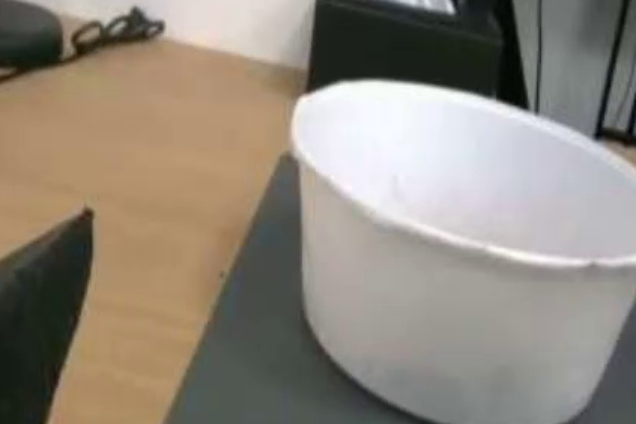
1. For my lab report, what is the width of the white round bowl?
My estimate is 17.8 cm.
